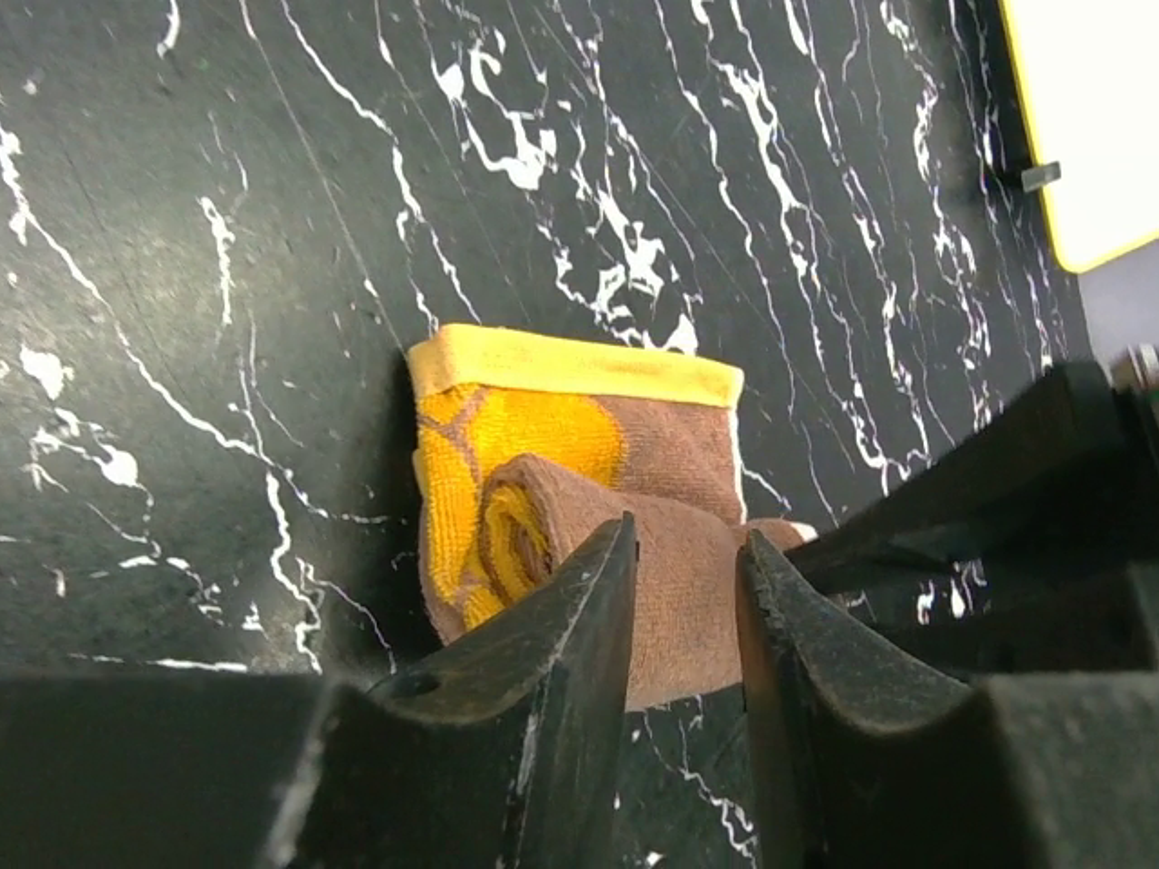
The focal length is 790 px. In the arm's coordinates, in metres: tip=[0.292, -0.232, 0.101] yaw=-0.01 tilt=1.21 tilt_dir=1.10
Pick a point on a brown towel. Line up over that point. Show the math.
Brown towel: at (549, 506)
Where the gripper would land: (510, 538)
Gap right in the picture ≈ 0.003 m
Gap up in the picture ≈ 0.008 m
Picture right, in the arm's axes = (cos(yaw), sin(yaw)) = (cos(-0.01), sin(-0.01)) = (1.000, -0.010)
Picture up, in the arm's axes = (-sin(yaw), cos(yaw)) = (0.010, 1.000)
Move = gap right · picture right + gap up · picture up = 0.003 · (1.000, -0.010) + 0.008 · (0.010, 1.000) = (0.003, 0.008) m
Target = tip + move = (0.292, -0.232) + (0.003, 0.008) = (0.295, -0.224) m
Distance to move = √(0.003² + 0.008²) = 0.009 m
Lined up already (within 0.02 m)? 0.009 < 0.02, so yes
